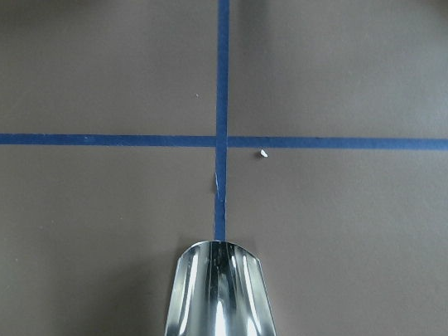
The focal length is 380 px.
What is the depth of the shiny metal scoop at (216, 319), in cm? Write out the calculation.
True span ≈ 9.0 cm
Endpoints: (167, 319), (272, 319)
Span in pixels = 272 − 167 = 105 px
Depth = focal length × true span ÷ span in pixels = 380 × 9.0 ÷ 105 = 32.6 cm
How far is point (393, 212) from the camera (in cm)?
34.3
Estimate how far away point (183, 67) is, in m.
0.35
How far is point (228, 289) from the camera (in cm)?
32.8
